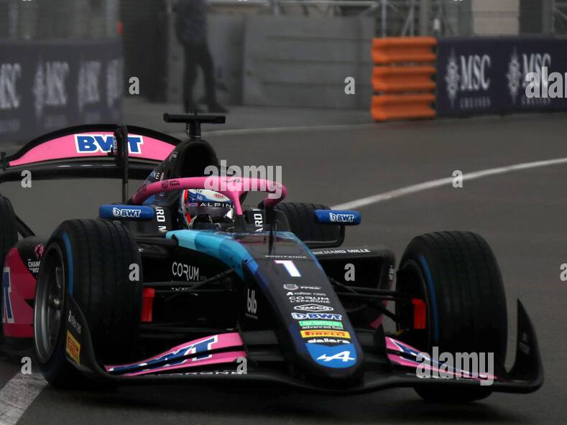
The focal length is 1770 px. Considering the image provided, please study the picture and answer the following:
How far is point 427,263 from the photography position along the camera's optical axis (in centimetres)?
751

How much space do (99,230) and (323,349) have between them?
1132 millimetres

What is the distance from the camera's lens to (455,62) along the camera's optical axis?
26.5 metres

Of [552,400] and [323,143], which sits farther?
[323,143]

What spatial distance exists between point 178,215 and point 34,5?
13953mm

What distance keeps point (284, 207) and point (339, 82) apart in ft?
63.2

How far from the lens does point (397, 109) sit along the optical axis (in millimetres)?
25811

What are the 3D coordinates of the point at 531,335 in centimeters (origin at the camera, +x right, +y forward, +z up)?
(101, 722, -50)

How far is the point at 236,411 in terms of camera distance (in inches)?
282

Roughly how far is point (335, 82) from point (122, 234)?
21049mm

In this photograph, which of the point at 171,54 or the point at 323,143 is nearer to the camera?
the point at 323,143

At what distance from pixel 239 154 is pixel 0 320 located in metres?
11.2

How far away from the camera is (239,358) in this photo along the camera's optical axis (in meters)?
7.00

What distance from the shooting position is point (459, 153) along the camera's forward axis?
799 inches

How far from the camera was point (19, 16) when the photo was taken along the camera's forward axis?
70.1 ft

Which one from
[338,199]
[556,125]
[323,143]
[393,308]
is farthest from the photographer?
[556,125]

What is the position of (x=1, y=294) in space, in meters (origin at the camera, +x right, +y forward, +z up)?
(-1.35, 8.44, -0.39)

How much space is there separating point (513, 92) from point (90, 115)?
7.75 metres

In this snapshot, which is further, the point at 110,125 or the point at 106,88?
the point at 106,88

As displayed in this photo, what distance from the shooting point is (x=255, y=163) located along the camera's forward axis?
18.6m

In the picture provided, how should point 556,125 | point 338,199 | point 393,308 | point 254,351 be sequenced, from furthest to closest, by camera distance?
point 556,125 > point 338,199 > point 393,308 > point 254,351

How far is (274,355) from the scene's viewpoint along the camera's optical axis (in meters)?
7.05

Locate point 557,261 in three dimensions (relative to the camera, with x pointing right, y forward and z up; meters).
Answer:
(1.83, 11.89, -0.33)
